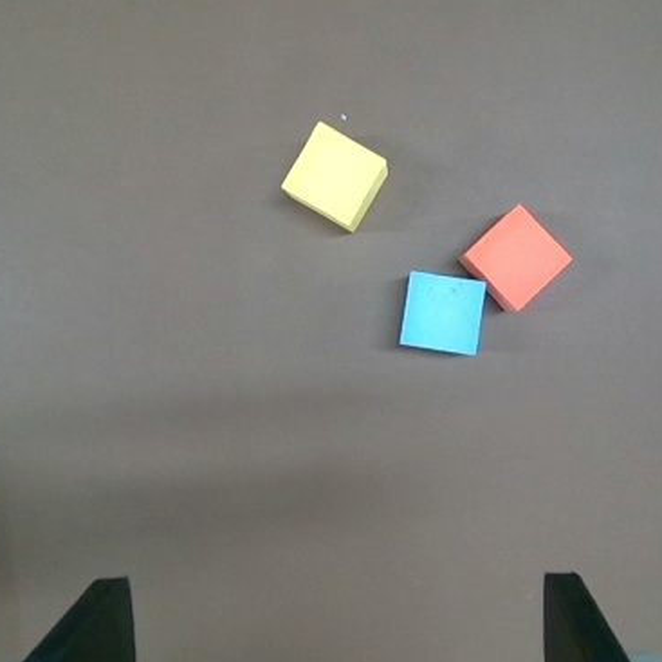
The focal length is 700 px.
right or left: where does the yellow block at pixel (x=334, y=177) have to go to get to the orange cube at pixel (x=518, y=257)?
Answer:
Right.
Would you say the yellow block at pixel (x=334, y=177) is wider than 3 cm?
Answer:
Yes.
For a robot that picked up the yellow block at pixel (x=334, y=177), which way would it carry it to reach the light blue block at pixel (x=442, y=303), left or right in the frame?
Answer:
Right.
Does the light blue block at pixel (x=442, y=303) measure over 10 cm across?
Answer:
No.
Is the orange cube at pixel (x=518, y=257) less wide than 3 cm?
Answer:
No.
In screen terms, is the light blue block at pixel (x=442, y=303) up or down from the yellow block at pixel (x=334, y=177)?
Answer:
Down.
